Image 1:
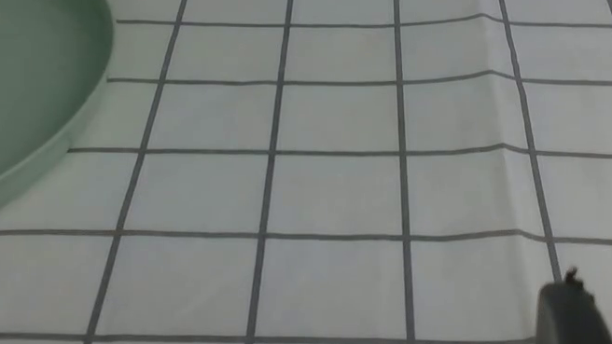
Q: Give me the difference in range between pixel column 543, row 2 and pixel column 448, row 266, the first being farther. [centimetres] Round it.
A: About 10 centimetres
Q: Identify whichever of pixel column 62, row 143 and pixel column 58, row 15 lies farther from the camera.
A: Pixel column 58, row 15
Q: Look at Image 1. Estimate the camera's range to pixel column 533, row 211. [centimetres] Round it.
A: About 29 centimetres
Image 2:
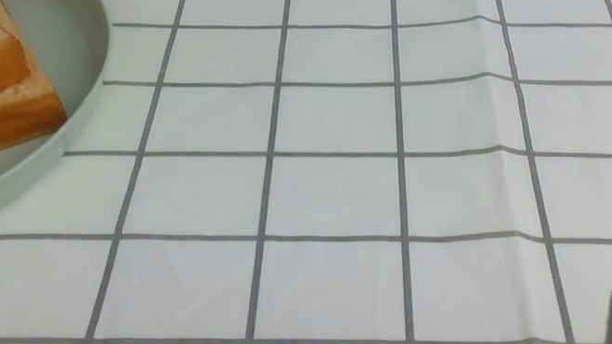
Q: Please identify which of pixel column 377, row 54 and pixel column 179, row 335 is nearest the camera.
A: Pixel column 179, row 335
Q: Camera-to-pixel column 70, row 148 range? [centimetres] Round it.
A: About 32 centimetres
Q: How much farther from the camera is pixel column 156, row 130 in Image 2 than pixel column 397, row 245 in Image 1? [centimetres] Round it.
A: 5 centimetres
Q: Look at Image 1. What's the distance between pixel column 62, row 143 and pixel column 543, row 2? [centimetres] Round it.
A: About 21 centimetres
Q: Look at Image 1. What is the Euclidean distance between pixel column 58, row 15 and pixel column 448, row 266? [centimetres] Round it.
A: About 21 centimetres
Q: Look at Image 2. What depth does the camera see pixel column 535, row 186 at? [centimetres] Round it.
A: About 29 centimetres
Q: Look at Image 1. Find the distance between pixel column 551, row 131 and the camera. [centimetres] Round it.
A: About 31 centimetres
